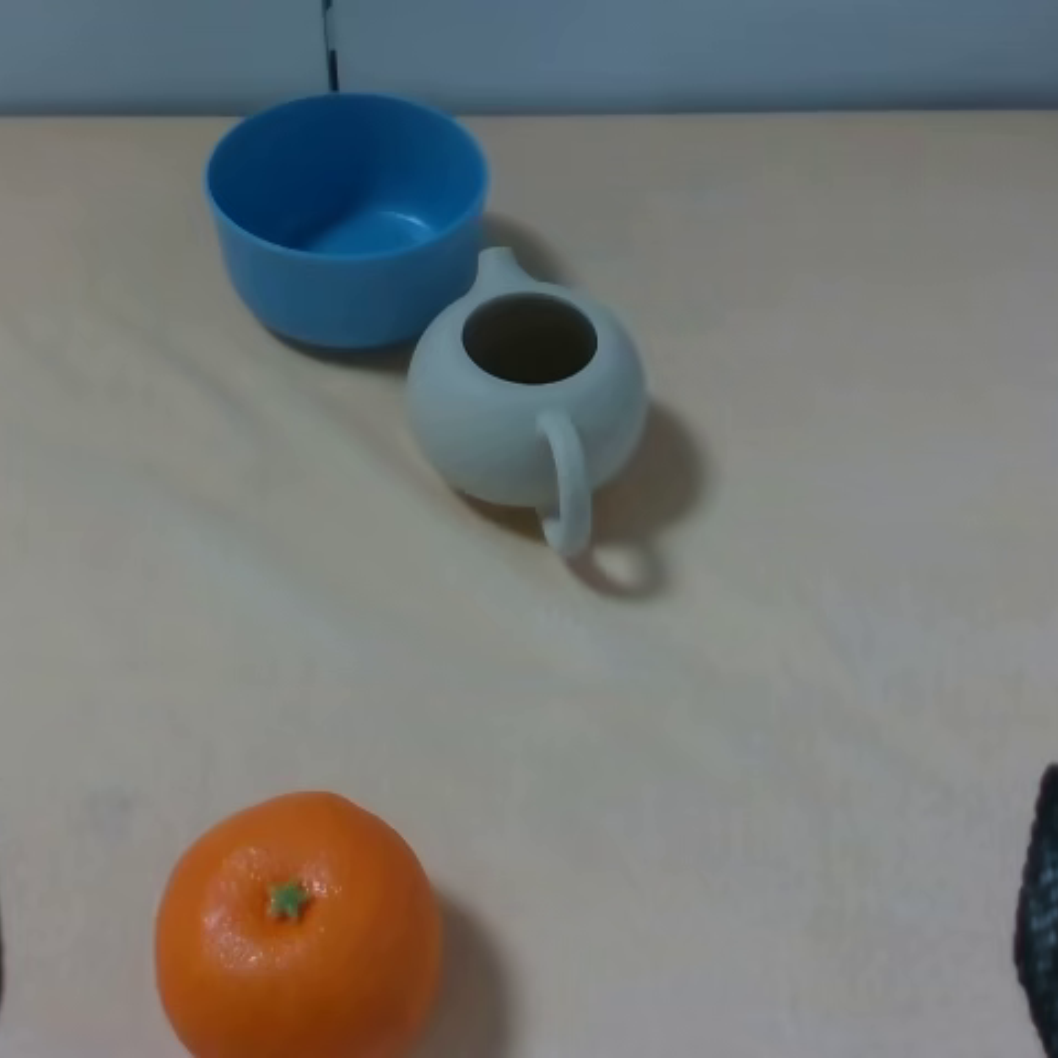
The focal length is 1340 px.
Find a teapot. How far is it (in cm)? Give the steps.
Location: (523, 395)
Endpoints: (426, 333), (627, 460)
Span in pixels = √((627 − 426)² + (460 − 333)²) = 238 px
Actual span ≈ 8.6 cm
Depth = focal length × actual span ÷ span in pixels = 1340 × 8.6 ÷ 238 = 48.4 cm
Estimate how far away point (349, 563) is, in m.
0.485
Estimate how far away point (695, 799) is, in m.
0.427
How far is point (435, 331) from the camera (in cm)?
48.6
